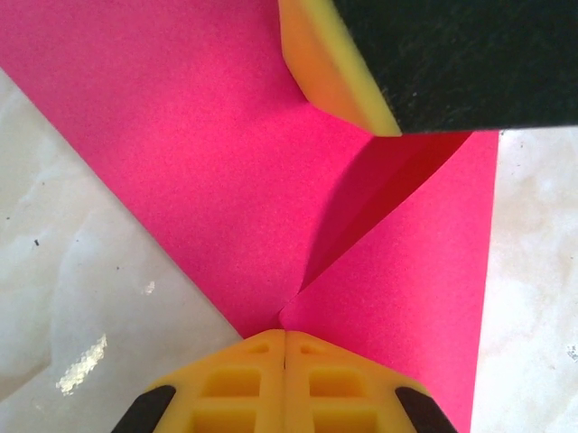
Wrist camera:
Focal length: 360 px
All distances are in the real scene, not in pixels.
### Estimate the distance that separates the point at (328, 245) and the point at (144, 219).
1.9 in

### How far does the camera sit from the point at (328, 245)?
3.8 in

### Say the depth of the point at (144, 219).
3.4 in

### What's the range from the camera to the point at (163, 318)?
3.5 in

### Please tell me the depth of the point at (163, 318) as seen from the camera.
3.5 in

